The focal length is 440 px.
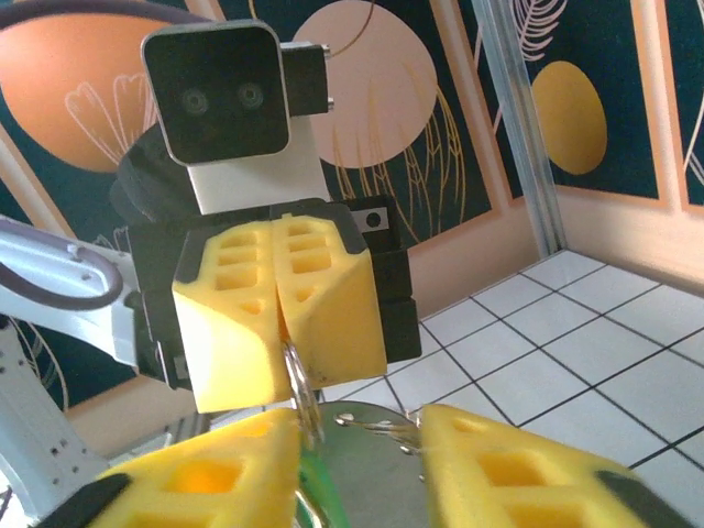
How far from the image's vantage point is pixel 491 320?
683 mm

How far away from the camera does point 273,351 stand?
89 mm

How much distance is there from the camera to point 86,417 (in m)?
0.747

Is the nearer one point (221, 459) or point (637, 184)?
point (221, 459)

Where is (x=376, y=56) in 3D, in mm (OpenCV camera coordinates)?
(40, -340, 694)

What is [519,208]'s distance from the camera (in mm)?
817

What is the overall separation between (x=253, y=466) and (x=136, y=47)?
712 millimetres

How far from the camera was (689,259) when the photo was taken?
571 millimetres

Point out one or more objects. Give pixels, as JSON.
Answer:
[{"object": "keyring", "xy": [297, 385]}, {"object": "key", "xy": [318, 490]}]

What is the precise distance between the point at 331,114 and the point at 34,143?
17.29 inches

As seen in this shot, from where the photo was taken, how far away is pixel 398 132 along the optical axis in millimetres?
735

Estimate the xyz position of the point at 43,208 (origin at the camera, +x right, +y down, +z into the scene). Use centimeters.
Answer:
(-46.4, -9.0, 64.7)

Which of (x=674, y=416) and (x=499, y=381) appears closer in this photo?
(x=674, y=416)

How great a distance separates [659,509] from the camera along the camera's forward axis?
0.055 m

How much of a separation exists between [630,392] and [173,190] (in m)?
0.492

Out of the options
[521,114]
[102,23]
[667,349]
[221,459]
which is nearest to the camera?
[221,459]

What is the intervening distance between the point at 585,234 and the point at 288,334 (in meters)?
0.793

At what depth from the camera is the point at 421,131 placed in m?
0.742
